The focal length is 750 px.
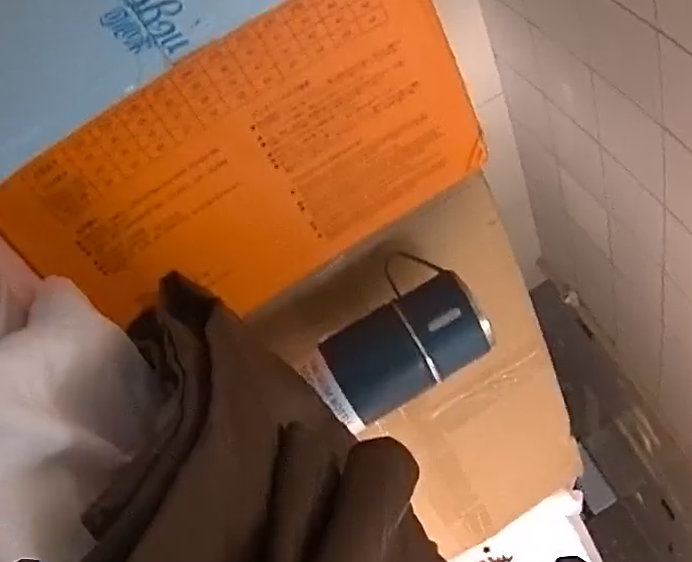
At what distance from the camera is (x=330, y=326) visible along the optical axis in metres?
0.523

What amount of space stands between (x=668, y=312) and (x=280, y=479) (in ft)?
15.249

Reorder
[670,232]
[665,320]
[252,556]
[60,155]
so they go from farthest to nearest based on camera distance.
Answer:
[665,320] → [670,232] → [60,155] → [252,556]

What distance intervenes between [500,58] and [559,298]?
232.4 cm

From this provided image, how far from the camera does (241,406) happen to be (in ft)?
0.939

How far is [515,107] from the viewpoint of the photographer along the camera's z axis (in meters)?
5.067

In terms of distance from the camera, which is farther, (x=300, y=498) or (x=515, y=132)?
(x=515, y=132)

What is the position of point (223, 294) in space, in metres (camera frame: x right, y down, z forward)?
(-0.080, 0.008, 0.488)

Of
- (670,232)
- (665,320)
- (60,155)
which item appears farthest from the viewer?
(665,320)

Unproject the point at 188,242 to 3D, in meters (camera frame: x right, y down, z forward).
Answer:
(-0.096, -0.025, 0.458)

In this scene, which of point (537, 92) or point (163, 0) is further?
point (537, 92)

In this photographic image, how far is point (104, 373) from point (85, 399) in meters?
0.023

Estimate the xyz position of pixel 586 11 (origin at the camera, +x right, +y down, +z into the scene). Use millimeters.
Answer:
(1194, -1363, 3448)

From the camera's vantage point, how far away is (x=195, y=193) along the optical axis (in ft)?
1.452

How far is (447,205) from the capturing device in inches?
20.56

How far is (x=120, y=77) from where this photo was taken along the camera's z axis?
32.8 cm

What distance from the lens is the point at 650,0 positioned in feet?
9.476

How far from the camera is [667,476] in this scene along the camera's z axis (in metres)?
5.416

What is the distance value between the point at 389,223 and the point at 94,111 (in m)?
0.233

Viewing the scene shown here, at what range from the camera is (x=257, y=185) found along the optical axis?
1.497 feet

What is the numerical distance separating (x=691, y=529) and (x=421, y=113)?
581.6 centimetres

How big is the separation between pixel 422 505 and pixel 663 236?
12.471 ft

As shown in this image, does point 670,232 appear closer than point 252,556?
No
